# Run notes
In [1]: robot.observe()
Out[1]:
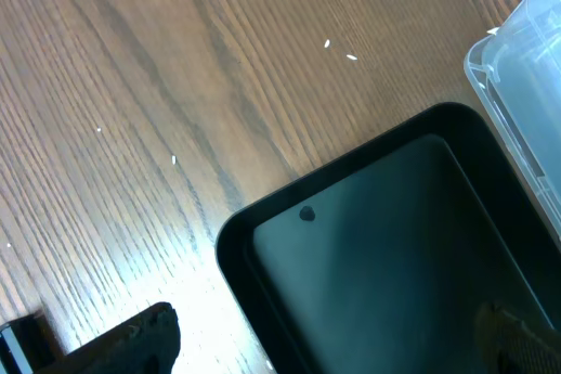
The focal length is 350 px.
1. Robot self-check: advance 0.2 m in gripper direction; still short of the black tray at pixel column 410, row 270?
No
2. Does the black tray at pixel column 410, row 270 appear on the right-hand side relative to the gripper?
Yes
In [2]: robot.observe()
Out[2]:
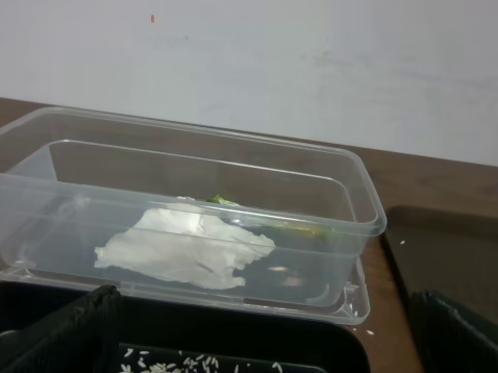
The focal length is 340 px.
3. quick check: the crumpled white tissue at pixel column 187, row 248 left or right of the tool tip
My answer: left.
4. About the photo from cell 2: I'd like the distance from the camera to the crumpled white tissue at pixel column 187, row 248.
0.265 m, roughly.
